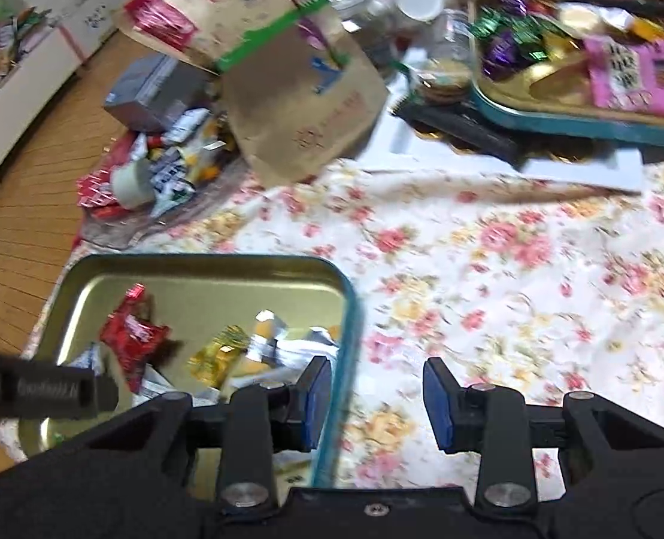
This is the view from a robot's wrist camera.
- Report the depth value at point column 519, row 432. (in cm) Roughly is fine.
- The camera is 7 centimeters from point column 519, row 432.
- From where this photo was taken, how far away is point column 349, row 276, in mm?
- The depth is 329 millimeters.
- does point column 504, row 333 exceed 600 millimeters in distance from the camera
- no
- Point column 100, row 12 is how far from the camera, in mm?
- About 1797 millimeters.
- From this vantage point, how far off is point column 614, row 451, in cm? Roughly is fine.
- Depth: 6 centimeters.
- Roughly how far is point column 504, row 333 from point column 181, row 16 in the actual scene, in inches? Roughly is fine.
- Roughly 13 inches in a straight line.
